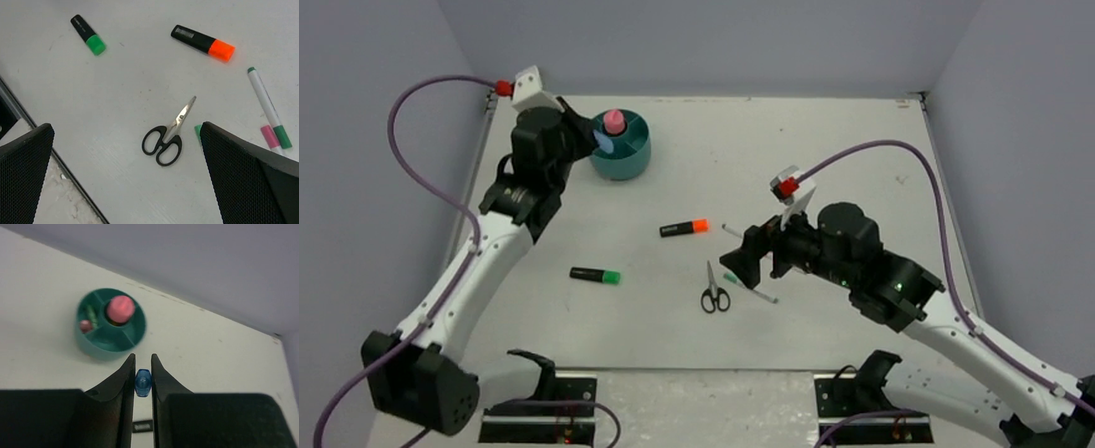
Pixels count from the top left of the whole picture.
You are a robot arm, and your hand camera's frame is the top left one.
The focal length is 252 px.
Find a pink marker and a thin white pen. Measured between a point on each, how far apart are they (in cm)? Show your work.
Pink marker: pixel (270, 137), depth ≈ 33.6 cm
Thin white pen: pixel (268, 105), depth ≈ 35.1 cm
Gap in the image plane ≈ 4.3 cm
Depth gap = 35.1 - 33.6 = 1.5 cm
Distance = sqrt(gap in the image plane^2 + depth gap^2) = sqrt(4.3^2 + 1.5^2) = 4.6 cm
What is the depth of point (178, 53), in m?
0.423
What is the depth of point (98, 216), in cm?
37.2
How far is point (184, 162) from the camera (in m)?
0.365
